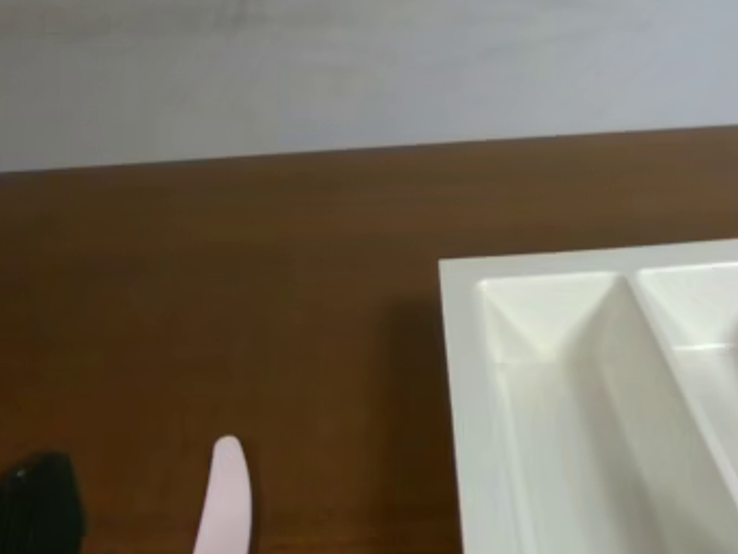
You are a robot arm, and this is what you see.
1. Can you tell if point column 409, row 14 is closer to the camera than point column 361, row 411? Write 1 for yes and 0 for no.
0
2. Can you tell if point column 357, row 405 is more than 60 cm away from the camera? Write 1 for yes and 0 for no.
0
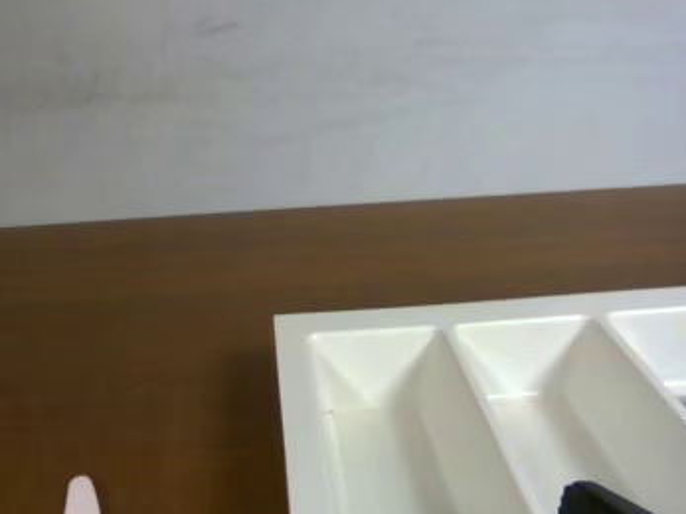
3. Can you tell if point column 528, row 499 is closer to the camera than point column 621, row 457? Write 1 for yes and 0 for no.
1
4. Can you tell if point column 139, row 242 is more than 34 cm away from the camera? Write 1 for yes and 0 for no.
1
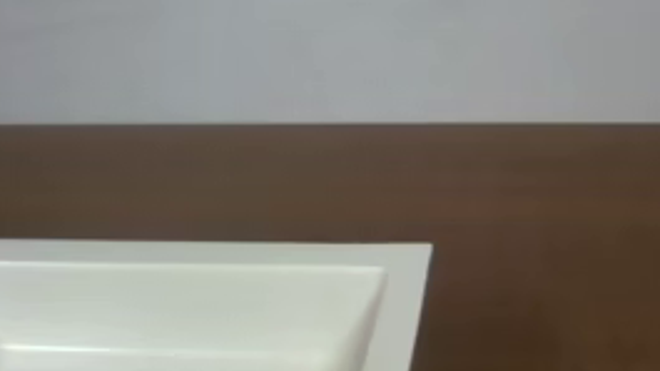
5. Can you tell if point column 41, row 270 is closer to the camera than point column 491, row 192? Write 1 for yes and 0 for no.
1
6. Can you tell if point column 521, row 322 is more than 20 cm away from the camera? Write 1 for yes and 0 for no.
1
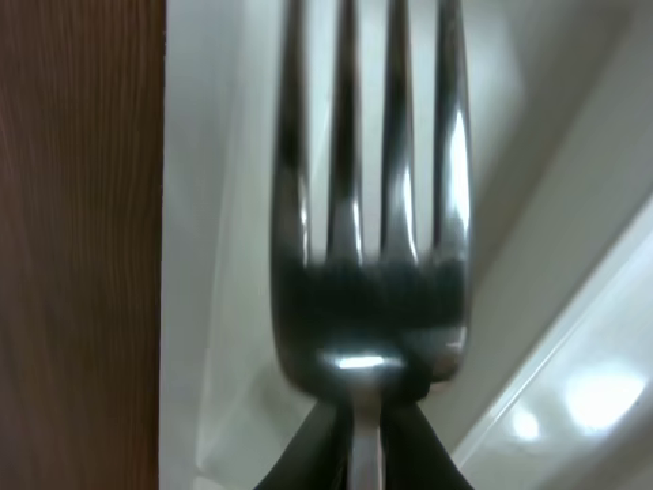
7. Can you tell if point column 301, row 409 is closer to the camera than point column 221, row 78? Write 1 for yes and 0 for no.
0
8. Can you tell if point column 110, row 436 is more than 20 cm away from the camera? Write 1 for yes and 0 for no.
1
